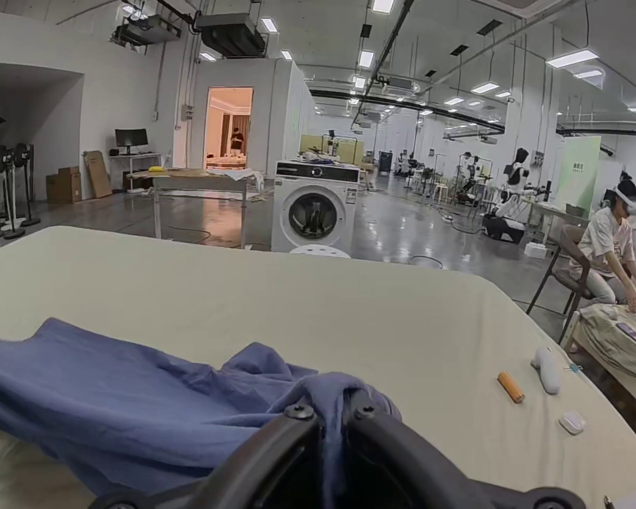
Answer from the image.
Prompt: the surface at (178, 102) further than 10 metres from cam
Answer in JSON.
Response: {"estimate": false}

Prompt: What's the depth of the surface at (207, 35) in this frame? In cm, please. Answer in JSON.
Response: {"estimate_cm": 467.5}

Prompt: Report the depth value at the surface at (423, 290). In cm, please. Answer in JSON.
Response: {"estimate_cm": 86.1}

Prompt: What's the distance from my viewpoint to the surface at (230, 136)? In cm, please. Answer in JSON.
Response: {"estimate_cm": 705.8}

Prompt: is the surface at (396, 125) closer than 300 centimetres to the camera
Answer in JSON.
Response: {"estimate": false}

